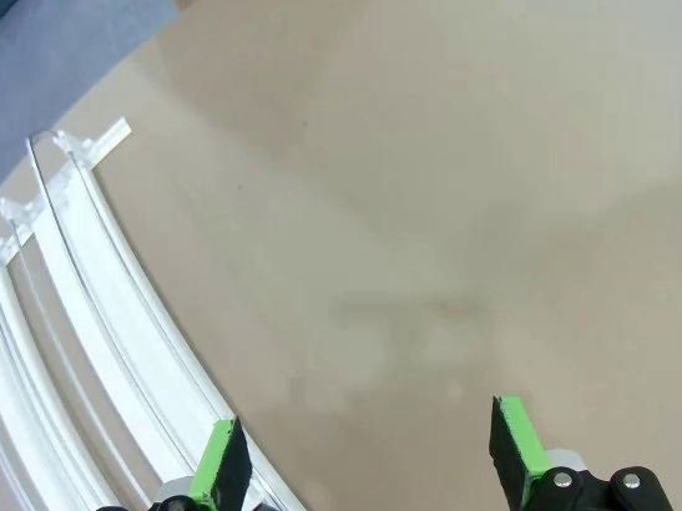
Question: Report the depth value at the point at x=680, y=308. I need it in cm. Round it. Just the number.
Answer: 21

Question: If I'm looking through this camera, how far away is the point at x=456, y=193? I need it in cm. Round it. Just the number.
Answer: 25

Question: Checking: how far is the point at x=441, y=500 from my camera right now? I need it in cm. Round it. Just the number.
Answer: 22

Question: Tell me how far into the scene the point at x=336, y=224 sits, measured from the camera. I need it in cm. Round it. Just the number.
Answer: 26

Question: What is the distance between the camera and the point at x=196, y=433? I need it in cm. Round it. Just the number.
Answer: 24

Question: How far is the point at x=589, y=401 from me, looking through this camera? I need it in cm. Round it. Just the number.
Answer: 21

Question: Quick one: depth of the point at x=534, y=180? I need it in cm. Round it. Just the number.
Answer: 24

